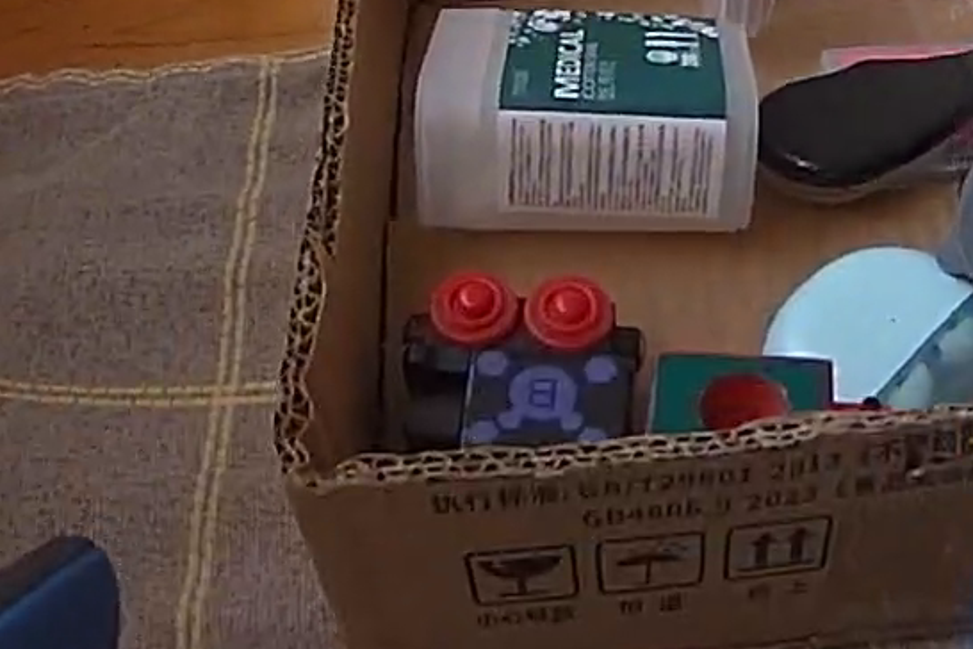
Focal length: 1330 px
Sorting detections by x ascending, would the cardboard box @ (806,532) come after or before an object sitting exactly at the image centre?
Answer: after
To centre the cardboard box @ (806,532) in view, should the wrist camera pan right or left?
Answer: right
